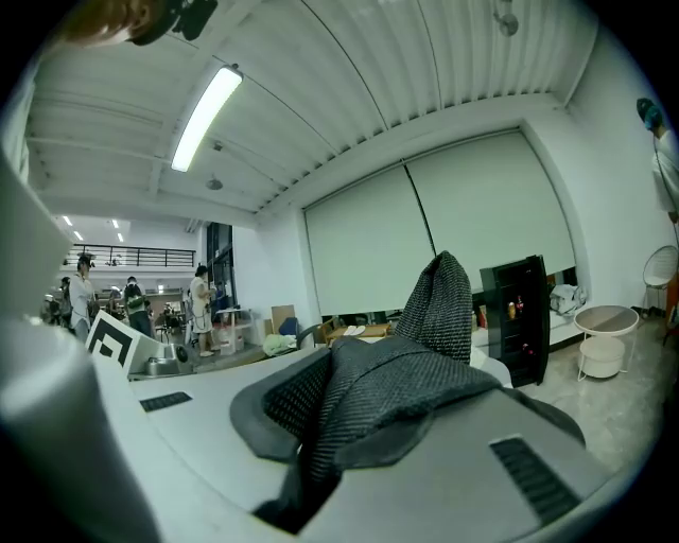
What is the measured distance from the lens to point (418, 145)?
1.506m

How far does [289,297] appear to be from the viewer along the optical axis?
8.058 ft

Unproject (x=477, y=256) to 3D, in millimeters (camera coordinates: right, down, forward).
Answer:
(1440, -125, 1336)

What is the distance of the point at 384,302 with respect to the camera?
1.863m

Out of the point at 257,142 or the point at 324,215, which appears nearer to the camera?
the point at 257,142

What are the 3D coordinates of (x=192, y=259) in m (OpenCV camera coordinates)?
(-6.293, -0.390, 5.561)

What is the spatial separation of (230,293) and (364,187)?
4.499m

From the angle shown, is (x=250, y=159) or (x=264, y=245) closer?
(x=250, y=159)

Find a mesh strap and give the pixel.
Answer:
(439,309)

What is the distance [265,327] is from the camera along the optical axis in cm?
275.1

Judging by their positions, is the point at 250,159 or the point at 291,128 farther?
the point at 250,159

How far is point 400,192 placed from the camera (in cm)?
176.7

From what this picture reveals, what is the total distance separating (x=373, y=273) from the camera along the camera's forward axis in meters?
1.941

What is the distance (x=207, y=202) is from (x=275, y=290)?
6.256 feet

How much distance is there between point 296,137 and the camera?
4.980ft

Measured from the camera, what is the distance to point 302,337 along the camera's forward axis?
2.050 metres

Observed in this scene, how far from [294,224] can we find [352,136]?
1484mm

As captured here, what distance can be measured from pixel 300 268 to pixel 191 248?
675.4 centimetres
